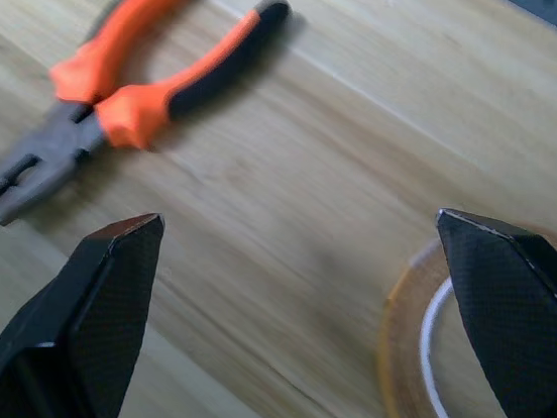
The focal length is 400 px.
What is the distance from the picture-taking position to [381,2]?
208 millimetres

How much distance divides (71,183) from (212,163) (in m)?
0.06

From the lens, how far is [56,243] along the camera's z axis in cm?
14.9

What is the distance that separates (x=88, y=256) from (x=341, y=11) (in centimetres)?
18.7

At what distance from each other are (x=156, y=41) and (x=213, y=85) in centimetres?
4.3

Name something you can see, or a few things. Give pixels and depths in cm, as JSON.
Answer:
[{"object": "yellow tape", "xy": [430, 364], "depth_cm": 14.8}]

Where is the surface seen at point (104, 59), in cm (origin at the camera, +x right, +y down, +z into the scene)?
(-7.4, -6.4, 16.4)

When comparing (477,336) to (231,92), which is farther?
(231,92)

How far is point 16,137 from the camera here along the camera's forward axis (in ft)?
0.53

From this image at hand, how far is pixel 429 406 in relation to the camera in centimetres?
14.3

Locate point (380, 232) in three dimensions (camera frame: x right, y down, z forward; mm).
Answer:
(42, 10, 164)

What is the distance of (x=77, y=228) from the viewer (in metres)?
0.15

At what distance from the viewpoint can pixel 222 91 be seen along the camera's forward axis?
0.577 feet

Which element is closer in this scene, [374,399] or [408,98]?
[374,399]

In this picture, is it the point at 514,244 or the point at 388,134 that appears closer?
the point at 514,244

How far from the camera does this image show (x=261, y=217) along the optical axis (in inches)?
6.34

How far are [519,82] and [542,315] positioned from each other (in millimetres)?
171

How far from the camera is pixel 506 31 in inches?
8.23
